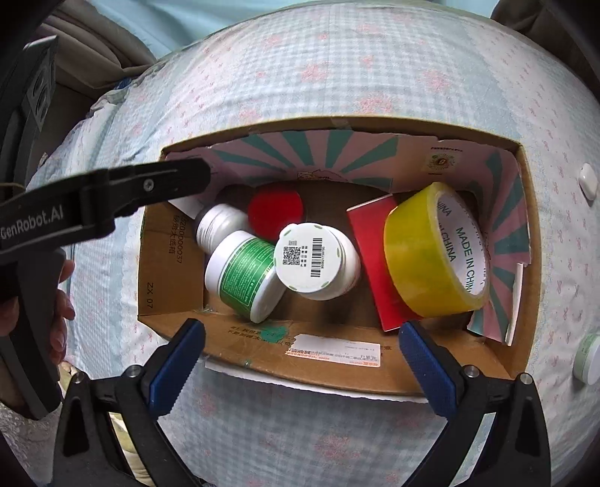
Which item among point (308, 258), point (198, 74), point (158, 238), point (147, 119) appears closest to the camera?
point (308, 258)

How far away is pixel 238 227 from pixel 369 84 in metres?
0.239

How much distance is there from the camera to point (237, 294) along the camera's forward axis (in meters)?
0.175

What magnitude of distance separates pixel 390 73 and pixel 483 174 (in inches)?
7.49

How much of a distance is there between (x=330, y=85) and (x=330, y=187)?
0.504 ft

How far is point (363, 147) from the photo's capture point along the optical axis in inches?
5.85

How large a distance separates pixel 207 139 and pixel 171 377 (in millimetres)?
176

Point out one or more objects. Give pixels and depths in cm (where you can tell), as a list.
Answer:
- red lid (275, 210): 19.9 cm
- open cardboard box (338, 363): 13.7 cm
- small white jar (589, 359)
- black-capped white bottle (217, 225): 20.5 cm
- green-labelled white jar (243, 275): 17.2 cm
- yellow tape roll (435, 251): 11.6 cm

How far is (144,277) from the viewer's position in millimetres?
181

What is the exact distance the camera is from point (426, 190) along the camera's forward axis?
132 millimetres

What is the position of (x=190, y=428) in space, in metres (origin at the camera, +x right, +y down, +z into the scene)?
(-0.171, 0.268, 0.254)

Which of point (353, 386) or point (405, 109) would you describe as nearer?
point (353, 386)

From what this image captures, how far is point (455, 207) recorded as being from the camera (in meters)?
0.150

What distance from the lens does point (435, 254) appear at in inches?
4.60

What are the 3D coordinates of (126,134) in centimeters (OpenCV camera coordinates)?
(-44.5, -31.5, 39.8)

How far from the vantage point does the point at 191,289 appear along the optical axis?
0.234m

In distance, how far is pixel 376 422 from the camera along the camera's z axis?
0.188 meters

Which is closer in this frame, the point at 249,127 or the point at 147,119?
the point at 249,127
